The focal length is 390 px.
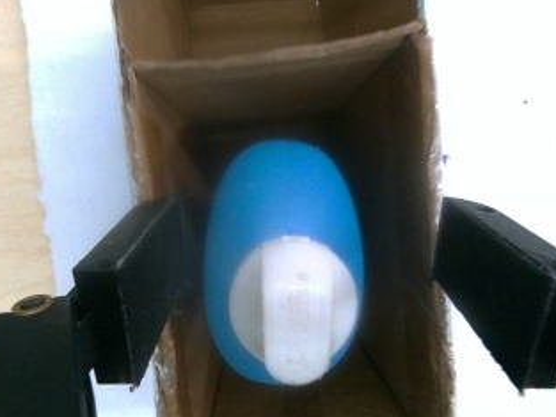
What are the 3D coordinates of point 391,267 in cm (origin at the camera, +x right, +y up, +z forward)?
(4.8, -2.5, 16.3)

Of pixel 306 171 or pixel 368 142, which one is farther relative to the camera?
pixel 368 142

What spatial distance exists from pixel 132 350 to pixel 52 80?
0.287m

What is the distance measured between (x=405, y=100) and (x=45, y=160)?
0.272 meters

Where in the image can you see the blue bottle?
(283, 226)

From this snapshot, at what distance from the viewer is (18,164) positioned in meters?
0.300

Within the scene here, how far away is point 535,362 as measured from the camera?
7.1 centimetres

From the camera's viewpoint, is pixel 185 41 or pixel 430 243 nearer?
pixel 430 243

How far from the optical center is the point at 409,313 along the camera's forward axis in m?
0.151

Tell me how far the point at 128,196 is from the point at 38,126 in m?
0.088

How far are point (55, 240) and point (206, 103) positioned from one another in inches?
7.86

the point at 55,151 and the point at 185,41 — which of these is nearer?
the point at 185,41

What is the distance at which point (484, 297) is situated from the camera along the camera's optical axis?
0.273ft

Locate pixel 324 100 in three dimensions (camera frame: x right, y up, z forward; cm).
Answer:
(2.4, 5.5, 19.8)

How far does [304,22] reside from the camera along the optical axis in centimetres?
28.3

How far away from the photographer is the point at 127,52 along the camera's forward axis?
12.1 centimetres

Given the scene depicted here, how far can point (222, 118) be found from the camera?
21.1cm

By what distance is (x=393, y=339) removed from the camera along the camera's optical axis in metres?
0.167
